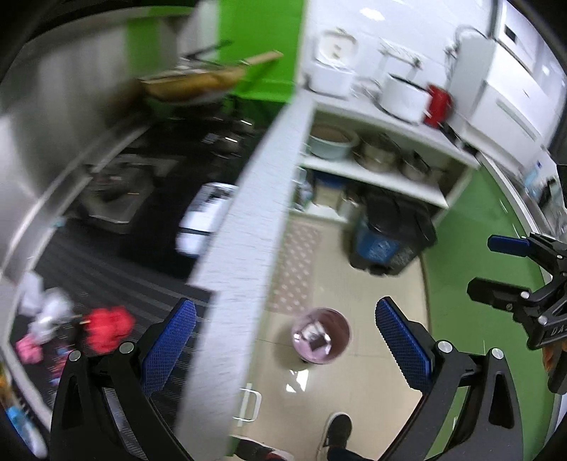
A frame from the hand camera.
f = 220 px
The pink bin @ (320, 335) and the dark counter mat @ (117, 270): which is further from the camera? the pink bin
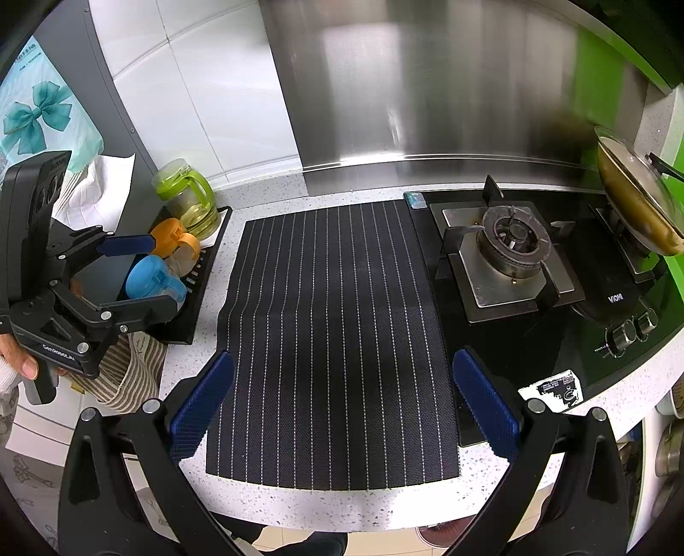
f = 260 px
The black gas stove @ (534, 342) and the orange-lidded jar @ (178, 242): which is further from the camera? the orange-lidded jar
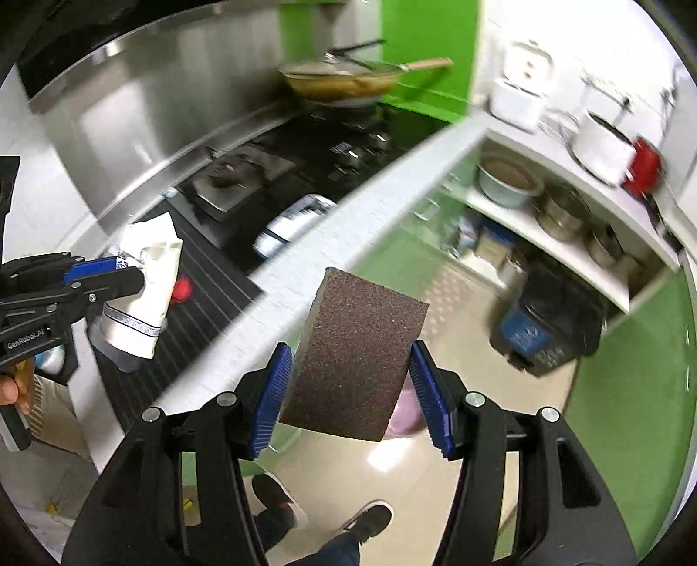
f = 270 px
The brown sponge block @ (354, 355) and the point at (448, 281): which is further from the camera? the point at (448, 281)
